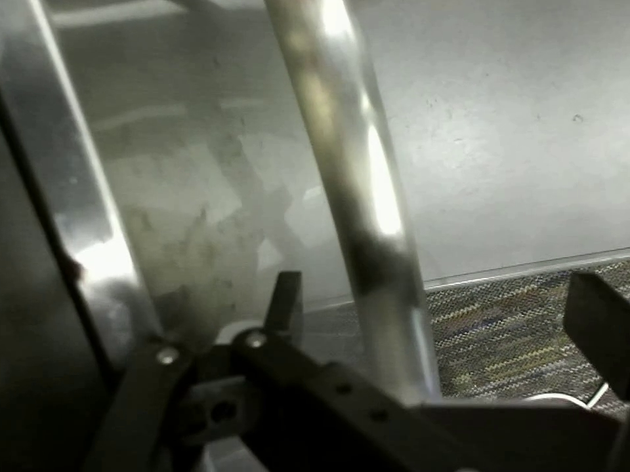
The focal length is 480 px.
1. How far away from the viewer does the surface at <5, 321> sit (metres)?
Approximately 0.092 metres.
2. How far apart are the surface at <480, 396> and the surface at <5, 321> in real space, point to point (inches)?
It comes to 43.6 inches.
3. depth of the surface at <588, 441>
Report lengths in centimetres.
Roughly 8.3 centimetres.
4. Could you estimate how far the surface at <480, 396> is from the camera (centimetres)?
Its depth is about 105.4 centimetres.
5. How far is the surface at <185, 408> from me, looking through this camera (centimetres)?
It's roughly 9.9 centimetres from the lens.
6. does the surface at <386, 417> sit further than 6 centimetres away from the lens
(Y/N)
Y
